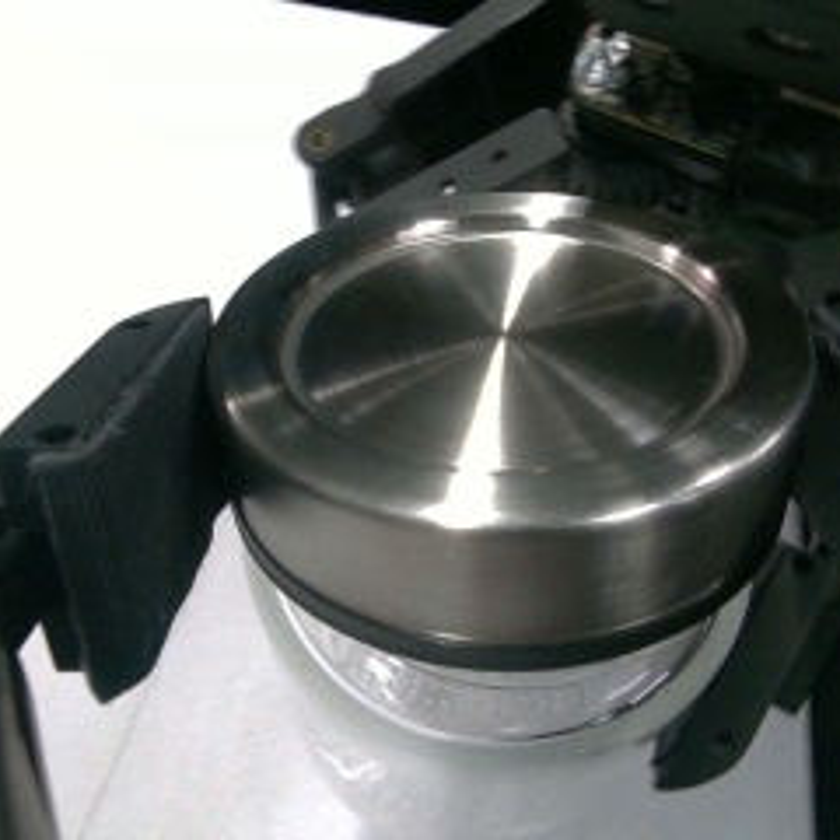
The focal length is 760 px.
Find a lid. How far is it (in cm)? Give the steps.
Position in the image: (512, 376)
Edges: (229, 432), (792, 432)
Size in pixels = 792 − 229 = 563 px
Physical size ≈ 6.0 cm
Depth = focal length × physical size ÷ size in pixels = 760 × 6.0 ÷ 563 = 8.1 cm
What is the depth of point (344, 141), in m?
0.133
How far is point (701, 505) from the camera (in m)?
0.074
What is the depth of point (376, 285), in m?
0.099
